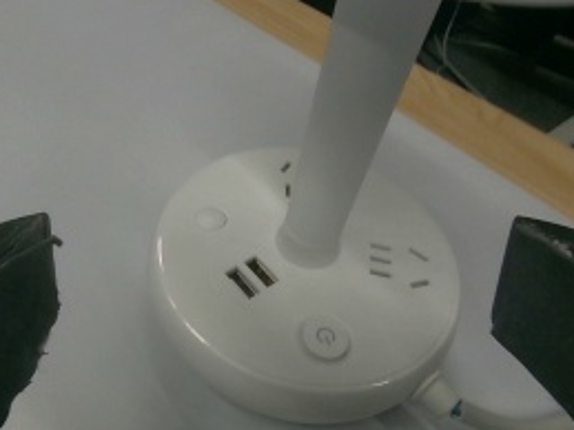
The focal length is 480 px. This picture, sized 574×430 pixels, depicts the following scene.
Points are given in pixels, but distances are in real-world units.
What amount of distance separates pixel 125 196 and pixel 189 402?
104 mm

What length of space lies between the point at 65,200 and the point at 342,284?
134 millimetres

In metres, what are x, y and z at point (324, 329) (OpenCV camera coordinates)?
(0.012, 0.037, 0.160)

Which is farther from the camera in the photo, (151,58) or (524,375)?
(151,58)

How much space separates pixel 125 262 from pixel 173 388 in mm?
59

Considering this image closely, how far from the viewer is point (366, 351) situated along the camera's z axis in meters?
0.158

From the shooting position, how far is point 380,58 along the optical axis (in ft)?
0.393

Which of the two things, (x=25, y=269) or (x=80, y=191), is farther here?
(x=80, y=191)

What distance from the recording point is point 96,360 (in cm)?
16.8

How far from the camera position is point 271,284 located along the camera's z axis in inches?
6.63

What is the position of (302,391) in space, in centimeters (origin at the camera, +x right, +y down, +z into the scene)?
(0.4, 5.3, 14.7)

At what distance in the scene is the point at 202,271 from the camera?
16.7 cm

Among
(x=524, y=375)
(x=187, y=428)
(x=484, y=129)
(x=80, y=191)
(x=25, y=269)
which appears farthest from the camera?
(x=484, y=129)

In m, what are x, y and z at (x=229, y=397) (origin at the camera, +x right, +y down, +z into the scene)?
(-0.019, 0.060, 0.158)

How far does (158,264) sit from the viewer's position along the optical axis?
167 millimetres

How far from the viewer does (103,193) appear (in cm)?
22.2

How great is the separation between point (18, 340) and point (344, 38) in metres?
0.097

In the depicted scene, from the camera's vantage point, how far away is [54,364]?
0.164m

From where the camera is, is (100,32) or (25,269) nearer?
(25,269)

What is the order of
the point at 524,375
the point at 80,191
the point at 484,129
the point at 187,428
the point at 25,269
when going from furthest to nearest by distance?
the point at 484,129 → the point at 80,191 → the point at 524,375 → the point at 187,428 → the point at 25,269

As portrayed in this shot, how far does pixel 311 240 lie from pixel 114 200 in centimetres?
10.5

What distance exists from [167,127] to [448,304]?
0.170 m

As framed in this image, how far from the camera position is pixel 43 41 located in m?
0.303
